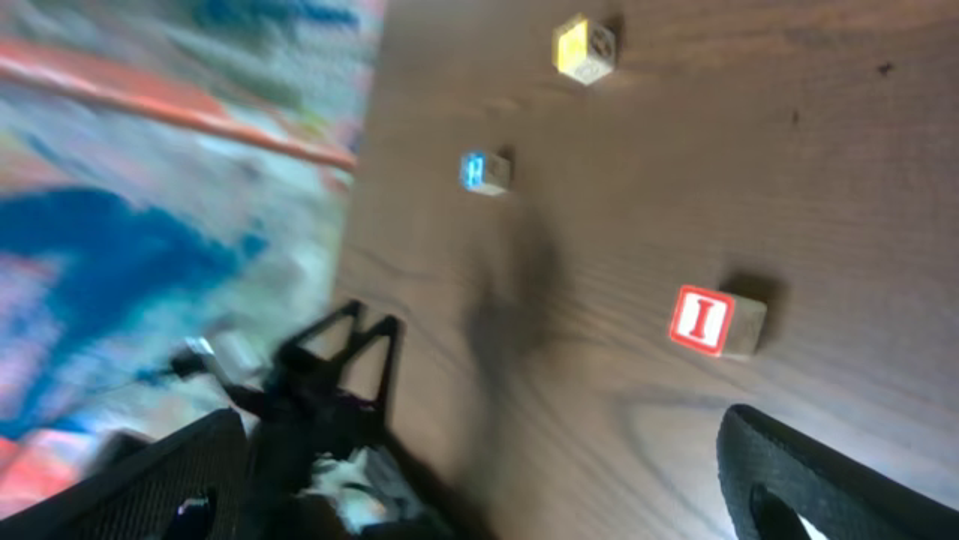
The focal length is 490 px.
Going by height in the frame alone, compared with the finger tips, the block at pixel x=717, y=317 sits higher.
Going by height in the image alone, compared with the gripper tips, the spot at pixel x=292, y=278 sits higher.
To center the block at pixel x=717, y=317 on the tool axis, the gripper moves 11.6 cm right and 4.8 cm down.
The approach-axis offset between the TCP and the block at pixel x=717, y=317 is 13.2 cm.
